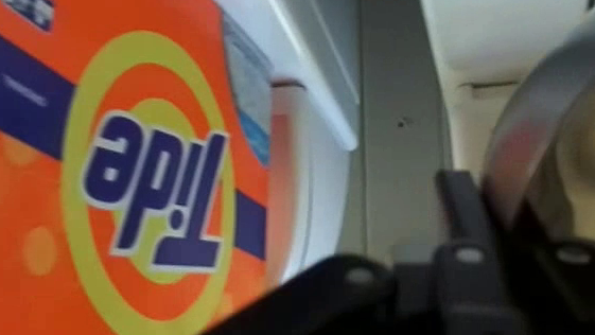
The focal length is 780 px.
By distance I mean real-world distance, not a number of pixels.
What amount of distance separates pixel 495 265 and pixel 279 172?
336mm

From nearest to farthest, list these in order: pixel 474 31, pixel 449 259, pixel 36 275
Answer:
1. pixel 449 259
2. pixel 36 275
3. pixel 474 31

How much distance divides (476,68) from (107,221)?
0.786 feet

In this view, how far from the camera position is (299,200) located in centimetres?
46.5

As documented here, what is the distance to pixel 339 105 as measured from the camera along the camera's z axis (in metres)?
0.511

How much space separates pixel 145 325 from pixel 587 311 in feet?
0.723

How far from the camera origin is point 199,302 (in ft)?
1.116

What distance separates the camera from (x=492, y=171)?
0.155 metres

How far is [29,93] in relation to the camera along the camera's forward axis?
0.836 feet

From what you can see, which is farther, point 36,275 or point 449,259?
point 36,275

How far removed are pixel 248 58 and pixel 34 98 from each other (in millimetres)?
163

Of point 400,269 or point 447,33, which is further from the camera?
point 447,33

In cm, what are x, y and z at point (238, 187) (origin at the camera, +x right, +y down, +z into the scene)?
(-2.9, 0.9, 38.4)

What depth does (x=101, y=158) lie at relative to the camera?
287 millimetres

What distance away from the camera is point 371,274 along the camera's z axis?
0.120 metres

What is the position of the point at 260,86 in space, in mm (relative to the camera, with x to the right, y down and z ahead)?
(-20, -44, 417)

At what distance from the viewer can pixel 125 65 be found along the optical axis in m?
0.305

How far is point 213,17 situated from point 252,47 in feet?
0.142

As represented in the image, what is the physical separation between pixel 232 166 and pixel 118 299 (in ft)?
0.362

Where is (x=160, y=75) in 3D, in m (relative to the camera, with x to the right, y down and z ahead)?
(-0.057, -0.039, 0.326)

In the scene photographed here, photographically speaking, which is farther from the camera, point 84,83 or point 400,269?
point 84,83

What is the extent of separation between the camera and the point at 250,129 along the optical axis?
402 millimetres

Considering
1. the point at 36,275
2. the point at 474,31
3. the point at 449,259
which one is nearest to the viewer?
the point at 449,259
